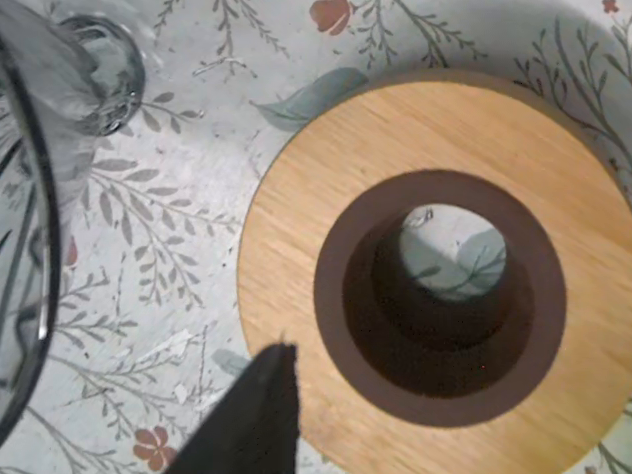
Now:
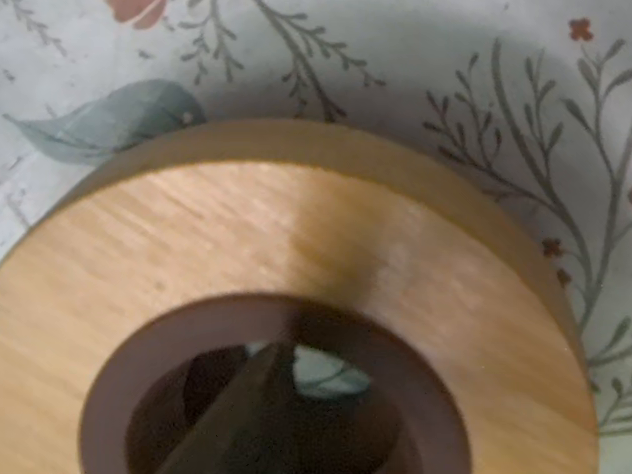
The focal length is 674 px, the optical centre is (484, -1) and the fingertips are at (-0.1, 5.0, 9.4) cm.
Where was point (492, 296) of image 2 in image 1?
[569, 162]
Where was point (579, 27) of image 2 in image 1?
[609, 4]
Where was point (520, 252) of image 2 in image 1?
[583, 138]
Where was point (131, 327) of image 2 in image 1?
[347, 201]
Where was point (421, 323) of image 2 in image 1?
[525, 184]
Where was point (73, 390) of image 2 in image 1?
[311, 249]
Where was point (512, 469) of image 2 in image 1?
[595, 294]
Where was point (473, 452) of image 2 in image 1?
[566, 280]
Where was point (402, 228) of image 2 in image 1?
[508, 119]
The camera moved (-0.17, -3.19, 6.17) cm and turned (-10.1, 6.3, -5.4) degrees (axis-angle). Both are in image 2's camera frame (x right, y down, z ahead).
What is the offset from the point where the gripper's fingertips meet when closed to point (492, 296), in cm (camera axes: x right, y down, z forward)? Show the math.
Same point in image 1: (569, 162)
Lens distortion: small
Without the rotation = (569, 162) rotated by (10.1, -6.3, 5.4) degrees = (483, 43)
Parallax in y = 43 - 296 = -253 px
Pixels from centre = 43 - (-1) = 44 px
Depth = (focal length × move down - pixels from centre × move ahead) / parallax = (674 × (-3.19) - 44 × 6.17) / (-253) = (-2150.06 - 271.48) / (-253) = -2421.54 / (-253) = 9.6 cm
Right of the camera ≈ 0.1 cm
Down from the camera ≈ 4.0 cm
Offset = (right, down, depth) - fingertips = (0.1, 4.0, 9.6) - (-0.1, 5.0, 9.4) = (0.2, -1.0, 0.2) cm
Between the fingers? maybe
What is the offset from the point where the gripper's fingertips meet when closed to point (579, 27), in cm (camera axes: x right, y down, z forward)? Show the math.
Same point in image 1: (609, 4)
Lens distortion: small
Without the rotation = (609, 4) rotated by (10.1, -6.3, 5.4) degrees = (539, -107)
Parallax in y = -107 - 27 = -134 px
Pixels from centre = -107 - (-1) = -106 px
Depth = (focal length × move down - pixels from centre × move ahead) / parallax = (674 × (-3.19) - (-106) × 6.17) / (-134) = (-2150.06 - (-654.02)) / (-134) = -1496.04 / (-134) = 11.2 cm
Right of the camera = (x - centre x) × depth / focal length = (579 - 484) × 11.2 / 674 = 1.6 cm
Down from the camera = (y - centre y) × depth / focal length = (27 - (-1)) × 11.2 / 674 = 0.5 cm
Offset = (right, down, depth) - fingertips = (1.6, 0.5, 11.2) - (-0.1, 5.0, 9.4) = (1.7, -4.5, 1.8) cm
Between the fingers? no
